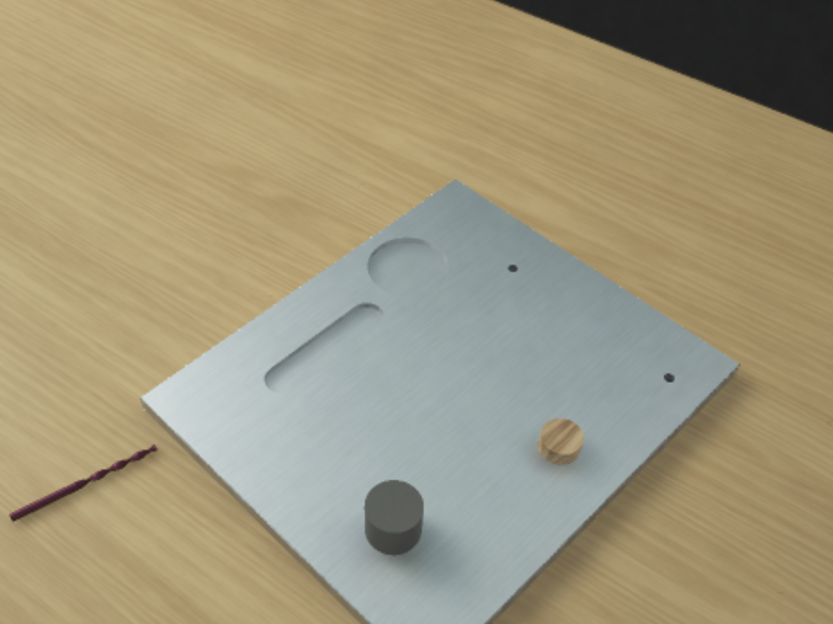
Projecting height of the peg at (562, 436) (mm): 8 millimetres
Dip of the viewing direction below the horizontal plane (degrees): 49 deg
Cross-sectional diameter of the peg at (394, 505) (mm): 22 millimetres
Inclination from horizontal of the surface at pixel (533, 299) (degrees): 0 deg
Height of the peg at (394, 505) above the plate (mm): 18 millimetres
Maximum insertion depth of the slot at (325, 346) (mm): 3 millimetres
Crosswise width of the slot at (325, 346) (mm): 16 millimetres
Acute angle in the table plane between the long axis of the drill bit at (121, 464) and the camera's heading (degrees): 54 deg
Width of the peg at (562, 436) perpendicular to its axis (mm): 17 millimetres
